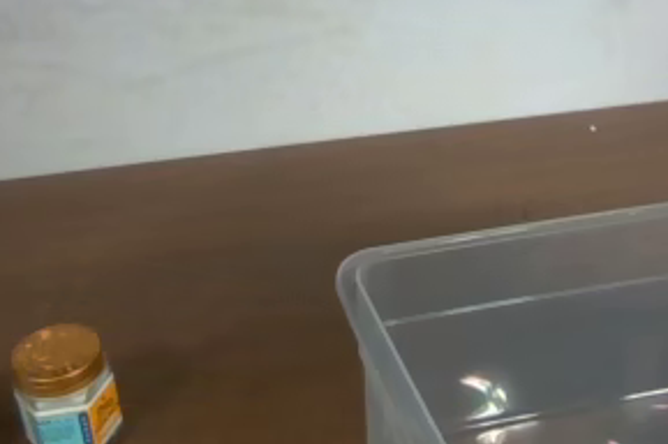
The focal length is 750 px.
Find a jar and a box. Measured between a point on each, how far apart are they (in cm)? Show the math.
Jar: at (65, 391), depth ≈ 31.8 cm
Box: at (583, 343), depth ≈ 32.3 cm
Difference in the image plane ≈ 22.3 cm
Depth difference = 32.3 - 31.8 = 0.5 cm
Straight-line distance = √(difference in the image plane² + depth difference²) = √(22.3² + 0.5²) = 22.3 cm
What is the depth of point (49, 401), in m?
0.318
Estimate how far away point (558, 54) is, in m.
0.645
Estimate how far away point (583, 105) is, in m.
0.671
